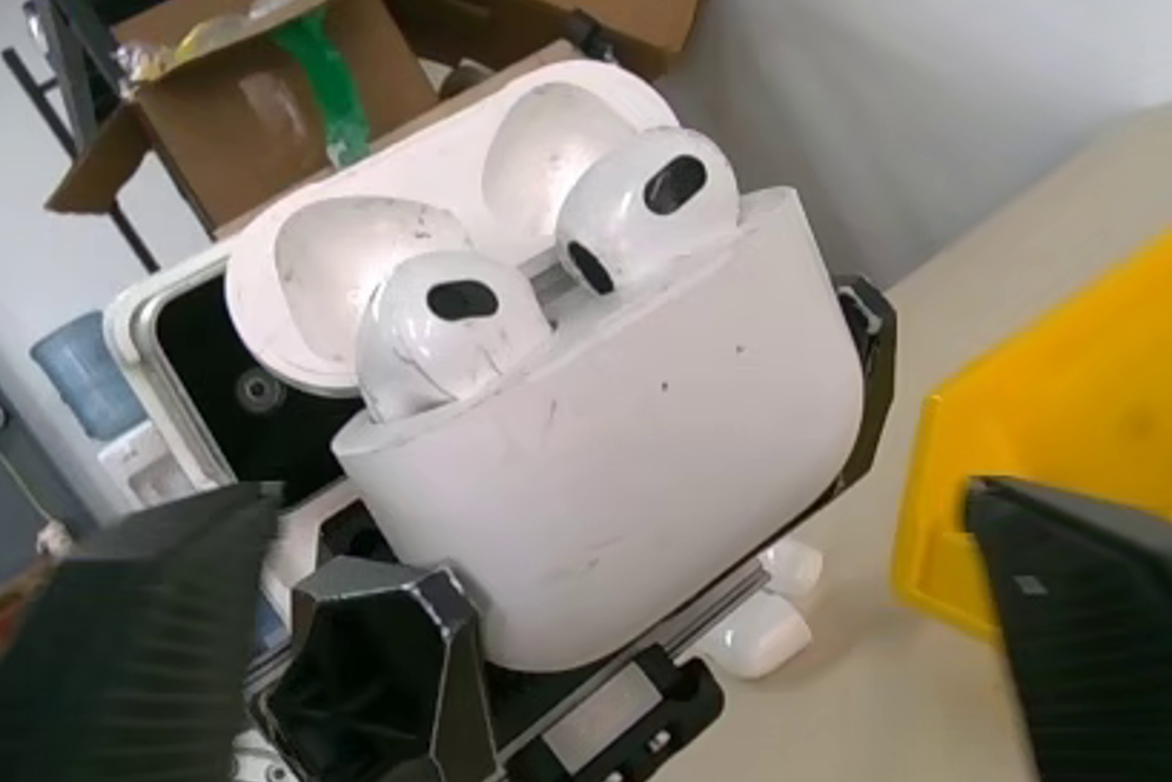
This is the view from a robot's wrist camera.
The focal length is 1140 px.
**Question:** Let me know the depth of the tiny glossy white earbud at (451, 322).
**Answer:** 10.7 cm

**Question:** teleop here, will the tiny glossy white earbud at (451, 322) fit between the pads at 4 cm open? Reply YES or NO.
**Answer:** YES

